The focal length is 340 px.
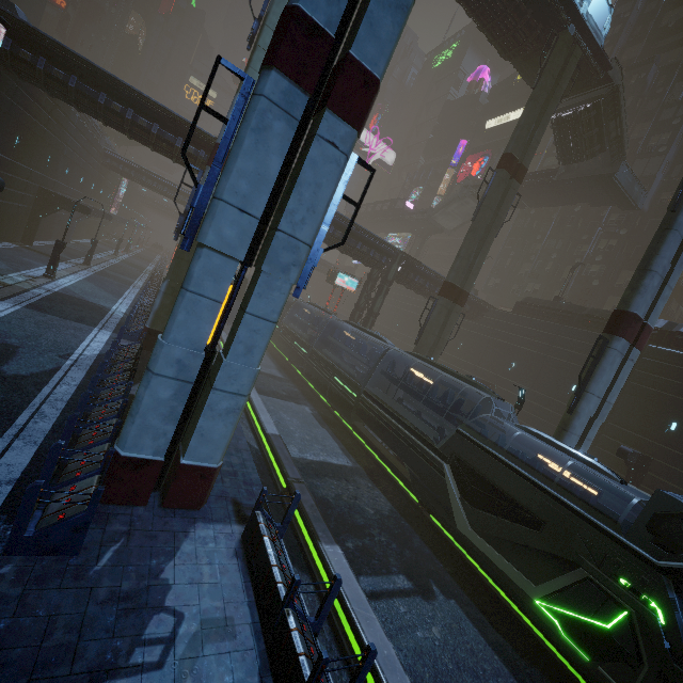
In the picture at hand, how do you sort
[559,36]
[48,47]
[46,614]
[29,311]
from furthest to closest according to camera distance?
[559,36] → [48,47] → [29,311] → [46,614]

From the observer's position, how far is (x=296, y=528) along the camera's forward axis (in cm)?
1021

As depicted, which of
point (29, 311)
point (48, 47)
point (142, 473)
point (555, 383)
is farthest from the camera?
point (555, 383)

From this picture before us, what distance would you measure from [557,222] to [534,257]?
488 cm

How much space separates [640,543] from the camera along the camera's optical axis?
8141 millimetres

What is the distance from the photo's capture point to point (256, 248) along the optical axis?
7332mm

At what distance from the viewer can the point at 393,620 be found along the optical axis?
8719mm

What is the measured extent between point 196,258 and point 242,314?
1404 millimetres

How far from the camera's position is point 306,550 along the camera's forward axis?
9.52m

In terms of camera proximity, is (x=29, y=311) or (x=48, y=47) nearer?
(x=29, y=311)

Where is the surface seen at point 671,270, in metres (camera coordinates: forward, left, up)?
(14.13, -13.67, 2.94)

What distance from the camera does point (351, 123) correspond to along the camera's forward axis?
6977 mm

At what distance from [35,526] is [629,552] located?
1248 centimetres

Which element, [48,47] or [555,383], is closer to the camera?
[48,47]

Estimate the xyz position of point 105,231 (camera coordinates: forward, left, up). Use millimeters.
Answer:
(58844, 40731, 19032)

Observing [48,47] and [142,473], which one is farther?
[48,47]

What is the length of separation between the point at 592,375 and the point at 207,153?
24356 mm

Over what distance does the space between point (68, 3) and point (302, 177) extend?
280 feet

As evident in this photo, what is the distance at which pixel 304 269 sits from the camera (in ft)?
25.3

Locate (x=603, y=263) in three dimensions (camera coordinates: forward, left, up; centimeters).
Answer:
(3712, -2848, 853)

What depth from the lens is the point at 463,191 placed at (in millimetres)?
45844

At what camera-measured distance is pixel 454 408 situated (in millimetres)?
14422

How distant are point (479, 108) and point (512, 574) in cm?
8066
